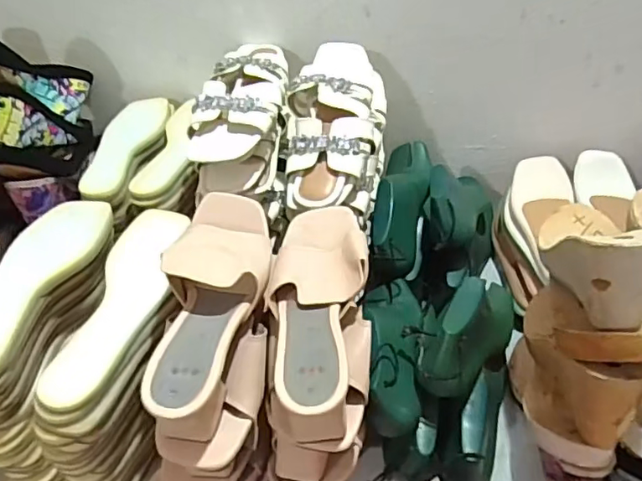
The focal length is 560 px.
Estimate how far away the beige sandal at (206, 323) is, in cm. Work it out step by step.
Edge pixels: (213, 193), (197, 475)
Real size ≈ 24.9 cm
Size in pixels = √((213 − 197)² + (475 − 193)²) = 282 px
Distance = focal length × real size / size in pixels = 560 × 24.9 / 282 = 49.4 cm
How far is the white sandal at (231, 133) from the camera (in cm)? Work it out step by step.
Edge pixels: (246, 44), (226, 192)
Real size ≈ 19.1 cm
Size in pixels = √((246 − 226)² + (192 − 44)²) = 149 px
Distance = focal length × real size / size in pixels = 560 × 19.1 / 149 = 71.8 cm
